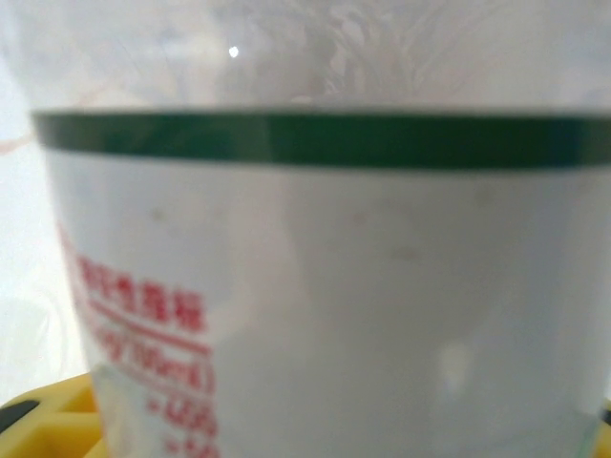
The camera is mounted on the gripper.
(1) Does pixel (x=377, y=94) fall at a range of less than 7.5 in from the camera? Write 1 for yes and 0 for no.
Solution: 1
(2) What's the depth to the green-banded bottle located at (x=315, y=286)? No need to be exact.
Solution: 4 in
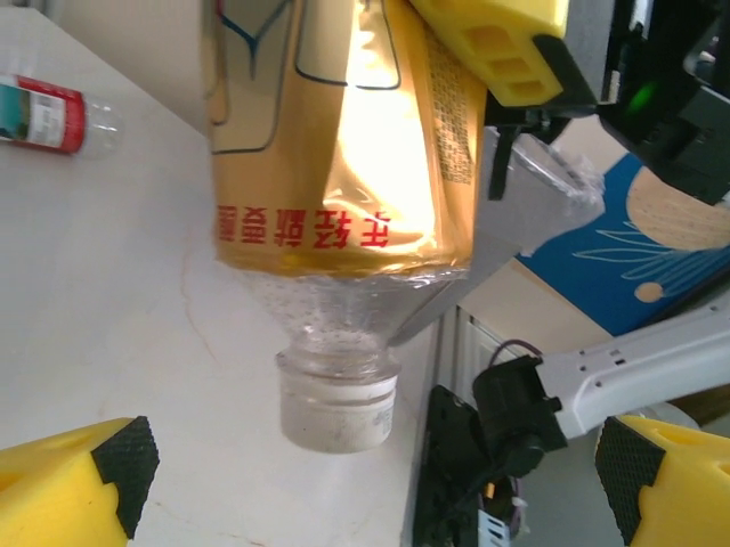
(3) Does pixel (x=537, y=56) fall at a range of less than 8 in from the camera? Write 1 for yes and 0 for no.
Solution: 1
(4) What's the depth to pixel (x=196, y=65)? No need to be exact.
Solution: 25 in
